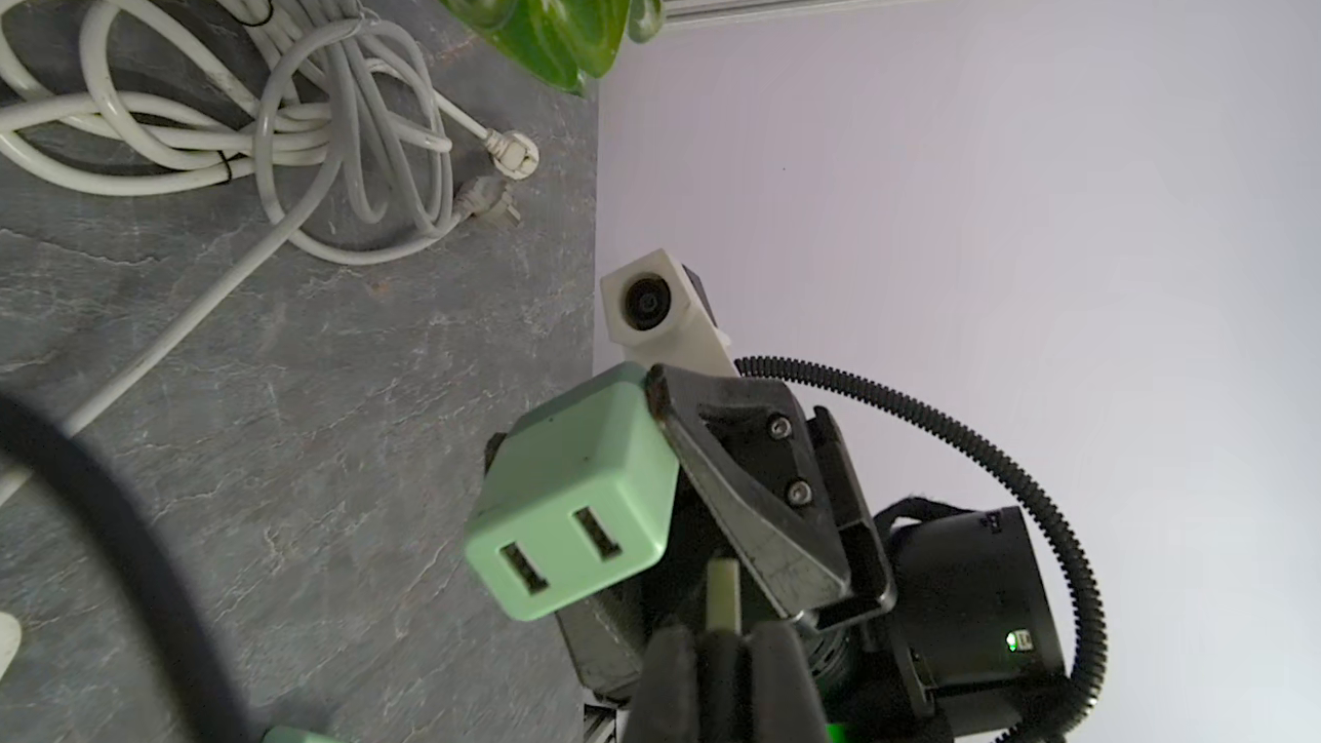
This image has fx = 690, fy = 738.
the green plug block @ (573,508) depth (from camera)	13.1 cm
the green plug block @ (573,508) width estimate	4.4 cm
